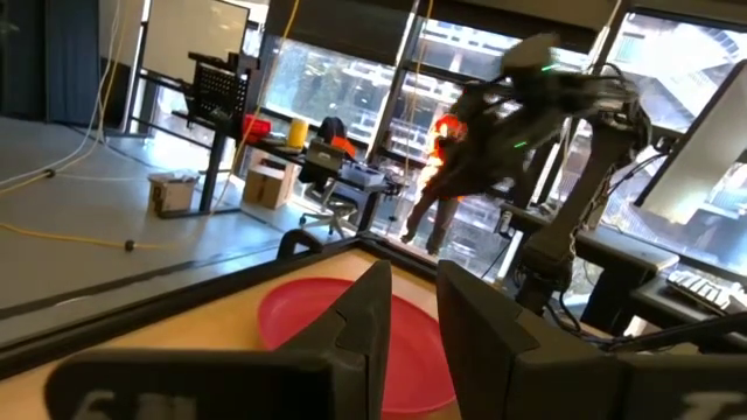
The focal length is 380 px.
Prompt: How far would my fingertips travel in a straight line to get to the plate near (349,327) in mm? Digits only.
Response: 45

